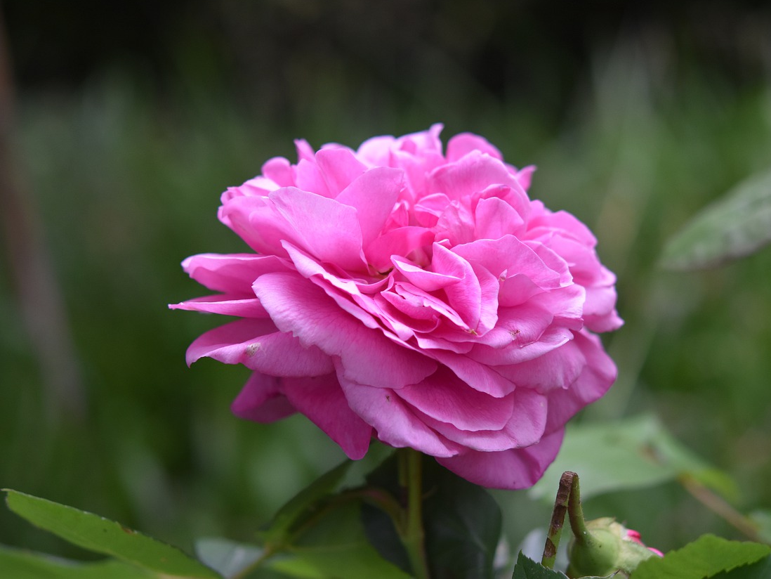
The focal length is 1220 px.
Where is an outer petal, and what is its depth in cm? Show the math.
Pixel: (339, 332)
Endpoints: (256, 280), (418, 381)
Apparent size = √((418 - 256)² + (381 - 280)²) = 191 px
Real size ≈ 3.1 cm
Depth = focal length · real size / apparent size = 1220 · 3.1 / 191 = 19.8 cm
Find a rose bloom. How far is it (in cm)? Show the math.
Pixel: (413, 305)
Endpoints: (189, 258), (614, 369)
Apparent size = √((614 - 189)² + (369 - 258)²) = 439 px
Real size ≈ 7.4 cm
Depth = focal length · real size / apparent size = 1220 · 7.4 / 439 = 20.6 cm
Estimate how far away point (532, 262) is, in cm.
20.4
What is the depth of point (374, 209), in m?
0.208
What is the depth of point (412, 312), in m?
0.204
